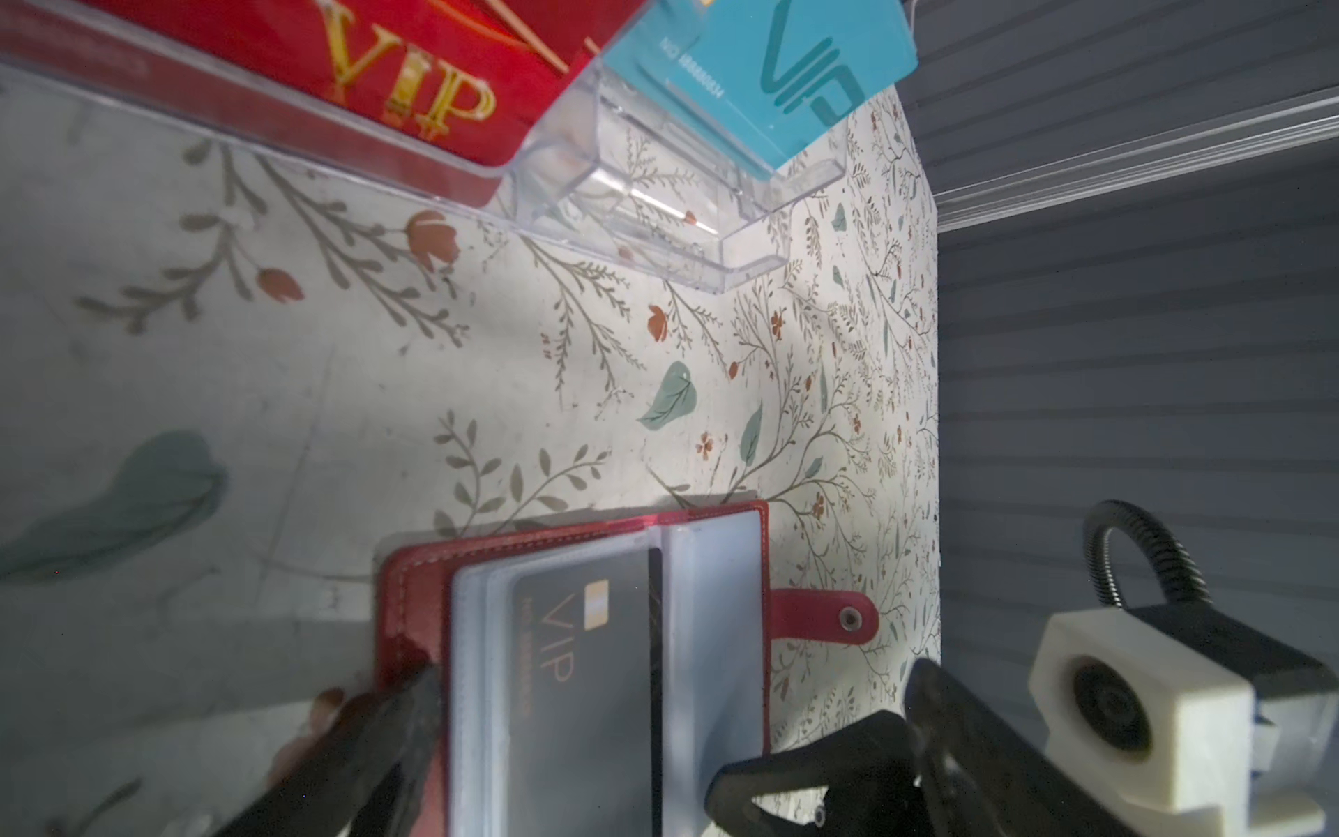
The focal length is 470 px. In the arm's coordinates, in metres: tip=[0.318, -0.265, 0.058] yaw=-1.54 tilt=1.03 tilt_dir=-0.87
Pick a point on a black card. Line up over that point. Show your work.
Black card: pixel (586, 674)
Going straight down, the gripper lands at: (553, 652)
Error right in the image ≈ 0.011 m
Error up in the image ≈ -0.007 m
Image right, in the arm's axes = (cos(yaw), sin(yaw)) = (cos(-1.54), sin(-1.54)) = (0.031, -1.000)
Image up, in the arm's axes = (-sin(yaw), cos(yaw)) = (1.000, 0.031)
Move = error right × image right + error up × image up = 0.011 × (0.031, -1.000) + (-0.007) × (1.000, 0.031) = (-0.007, -0.011) m
New position = tip + move = (0.318, -0.265) + (-0.007, -0.011) = (0.311, -0.276) m
Length of the move = √((-0.007)² + (-0.011)²) = 0.013 m
Lined up to begin with (within 0.02 m)? 0.013 < 0.02, so yes
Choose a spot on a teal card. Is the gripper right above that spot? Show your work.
Teal card: pixel (783, 65)
Going straight down, the gripper lands at: (553, 652)
Error right in the image ≈ 0.036 m
Error up in the image ≈ 0.145 m
Image right, in the arm's axes = (cos(yaw), sin(yaw)) = (cos(-1.54), sin(-1.54)) = (0.031, -1.000)
Image up, in the arm's axes = (-sin(yaw), cos(yaw)) = (1.000, 0.031)
Move = error right × image right + error up × image up = 0.036 × (0.031, -1.000) + 0.145 × (1.000, 0.031) = (0.146, -0.032) m
New position = tip + move = (0.318, -0.265) + (0.146, -0.032) = (0.464, -0.297) m
Length of the move = √(0.146² + (-0.032)²) = 0.149 m
Lined up (within 0.02 m)? 0.149 ≥ 0.02, so no
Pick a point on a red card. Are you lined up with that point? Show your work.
Red card: pixel (363, 65)
Going straight down, the gripper lands at: (553, 652)
Error right in the image ≈ -0.052 m
Error up in the image ≈ 0.101 m
Image right, in the arm's axes = (cos(yaw), sin(yaw)) = (cos(-1.54), sin(-1.54)) = (0.031, -1.000)
Image up, in the arm's axes = (-sin(yaw), cos(yaw)) = (1.000, 0.031)
Move = error right × image right + error up × image up = -0.052 × (0.031, -1.000) + 0.101 × (1.000, 0.031) = (0.099, 0.055) m
New position = tip + move = (0.318, -0.265) + (0.099, 0.055) = (0.417, -0.210) m
Length of the move = √(0.099² + 0.055²) = 0.113 m
Lined up (within 0.02 m)? 0.113 ≥ 0.02, so no
